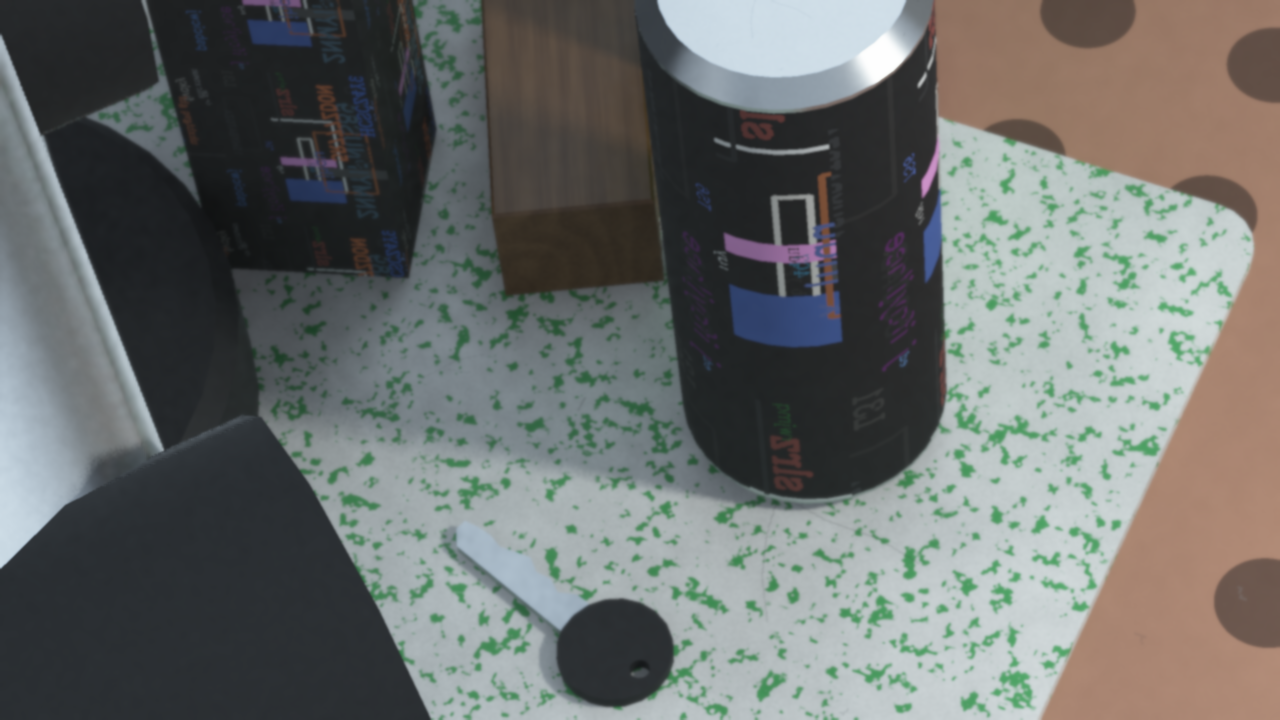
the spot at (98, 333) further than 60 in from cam No
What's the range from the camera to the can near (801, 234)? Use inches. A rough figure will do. 30 in.
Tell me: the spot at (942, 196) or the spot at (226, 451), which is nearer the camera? That's the spot at (226, 451).
